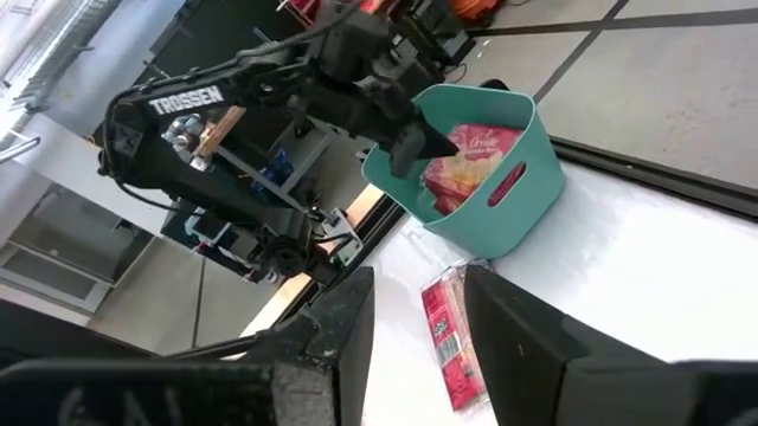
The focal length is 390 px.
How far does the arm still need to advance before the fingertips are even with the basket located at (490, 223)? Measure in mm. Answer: 294mm.
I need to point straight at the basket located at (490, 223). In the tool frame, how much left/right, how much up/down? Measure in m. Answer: Right 0.11m, then down 0.10m.
